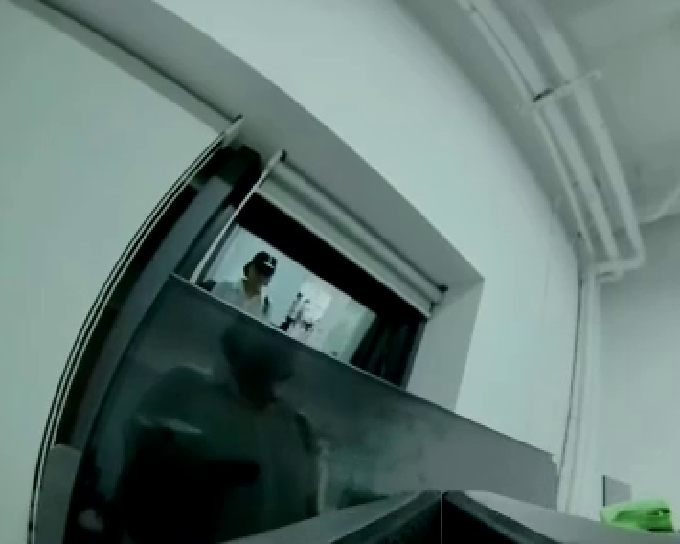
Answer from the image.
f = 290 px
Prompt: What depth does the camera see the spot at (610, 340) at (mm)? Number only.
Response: 1378

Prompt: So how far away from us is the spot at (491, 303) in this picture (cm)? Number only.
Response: 90.8

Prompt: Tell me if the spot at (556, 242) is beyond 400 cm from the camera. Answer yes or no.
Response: No

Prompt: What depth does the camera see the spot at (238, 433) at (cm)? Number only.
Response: 16.9

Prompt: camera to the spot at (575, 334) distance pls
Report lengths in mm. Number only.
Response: 1390

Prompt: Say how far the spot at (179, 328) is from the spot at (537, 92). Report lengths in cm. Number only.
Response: 168.1

